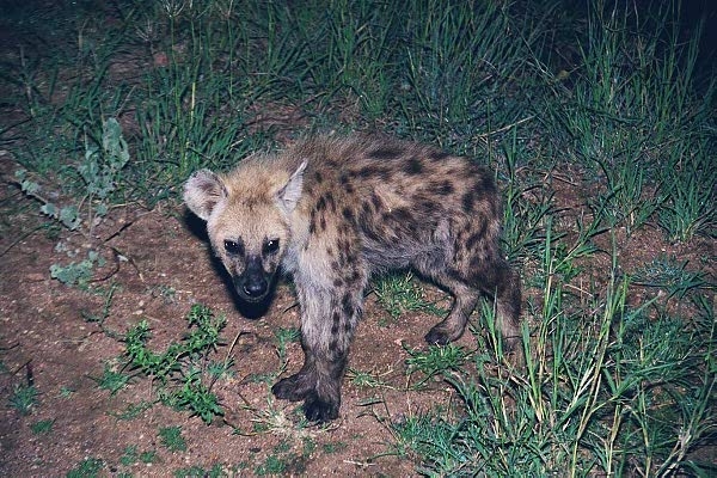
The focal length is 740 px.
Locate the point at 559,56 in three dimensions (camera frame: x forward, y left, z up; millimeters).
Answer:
(5738, -1571, 1421)

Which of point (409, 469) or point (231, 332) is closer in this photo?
point (409, 469)

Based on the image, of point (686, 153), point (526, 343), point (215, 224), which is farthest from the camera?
point (686, 153)

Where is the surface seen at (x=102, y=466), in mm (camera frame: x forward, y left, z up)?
(3104, 1081, -960)

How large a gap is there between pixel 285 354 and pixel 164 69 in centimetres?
220

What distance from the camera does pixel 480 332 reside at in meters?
3.83

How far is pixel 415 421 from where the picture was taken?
3.34 meters

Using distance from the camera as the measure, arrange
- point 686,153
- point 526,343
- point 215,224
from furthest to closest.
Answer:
point 686,153 → point 215,224 → point 526,343

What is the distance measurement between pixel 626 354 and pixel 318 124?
8.39 ft

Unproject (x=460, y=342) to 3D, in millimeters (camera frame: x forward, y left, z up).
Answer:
(3975, -552, -558)

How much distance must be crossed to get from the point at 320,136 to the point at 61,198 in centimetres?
167

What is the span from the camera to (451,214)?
11.9ft

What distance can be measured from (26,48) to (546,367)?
4322mm

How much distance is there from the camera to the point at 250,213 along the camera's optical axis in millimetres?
3361

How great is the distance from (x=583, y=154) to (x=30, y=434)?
363 centimetres

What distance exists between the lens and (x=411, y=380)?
12.1ft

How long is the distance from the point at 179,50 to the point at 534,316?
128 inches

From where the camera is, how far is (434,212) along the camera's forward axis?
12.0 feet

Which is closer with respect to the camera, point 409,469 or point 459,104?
point 409,469

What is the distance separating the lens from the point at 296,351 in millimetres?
3852

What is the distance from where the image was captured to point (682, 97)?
15.5 feet

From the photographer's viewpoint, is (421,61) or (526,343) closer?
(526,343)

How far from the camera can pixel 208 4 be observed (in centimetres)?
544
